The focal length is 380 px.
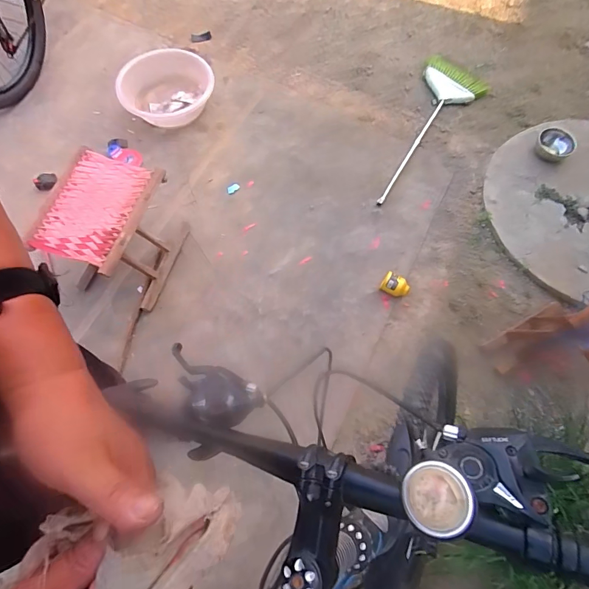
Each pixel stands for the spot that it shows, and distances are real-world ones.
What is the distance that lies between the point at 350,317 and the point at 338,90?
36.10 inches

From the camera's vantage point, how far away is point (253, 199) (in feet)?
4.24

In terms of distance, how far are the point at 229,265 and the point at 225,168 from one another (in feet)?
1.28

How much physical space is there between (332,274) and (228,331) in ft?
1.23

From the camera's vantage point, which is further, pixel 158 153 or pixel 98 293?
pixel 158 153

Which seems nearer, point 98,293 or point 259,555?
point 259,555

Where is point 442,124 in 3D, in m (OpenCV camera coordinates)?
(0.555, -0.638, 1.412)

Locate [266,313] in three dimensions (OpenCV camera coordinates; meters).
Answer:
(-0.085, 0.057, 1.141)

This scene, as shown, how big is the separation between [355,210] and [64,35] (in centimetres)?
134.9

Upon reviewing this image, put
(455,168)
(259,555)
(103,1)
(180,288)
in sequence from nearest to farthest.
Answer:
(259,555) < (180,288) < (455,168) < (103,1)

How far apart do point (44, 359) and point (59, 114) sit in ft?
4.90

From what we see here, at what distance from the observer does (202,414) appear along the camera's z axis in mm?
383

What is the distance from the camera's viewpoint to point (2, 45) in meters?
1.26

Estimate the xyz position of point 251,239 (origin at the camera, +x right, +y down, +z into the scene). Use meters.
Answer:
(-0.139, -0.180, 1.236)

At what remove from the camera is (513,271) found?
1.22 metres

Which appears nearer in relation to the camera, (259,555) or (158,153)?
(259,555)

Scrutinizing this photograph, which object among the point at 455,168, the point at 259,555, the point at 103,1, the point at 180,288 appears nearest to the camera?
the point at 259,555

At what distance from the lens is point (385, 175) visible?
133.0 cm

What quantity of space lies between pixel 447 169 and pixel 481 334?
604 millimetres

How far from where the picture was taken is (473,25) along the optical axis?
1.57 metres

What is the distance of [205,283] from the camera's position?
3.812ft

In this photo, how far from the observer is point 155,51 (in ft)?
4.53

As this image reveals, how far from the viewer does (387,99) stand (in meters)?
1.47
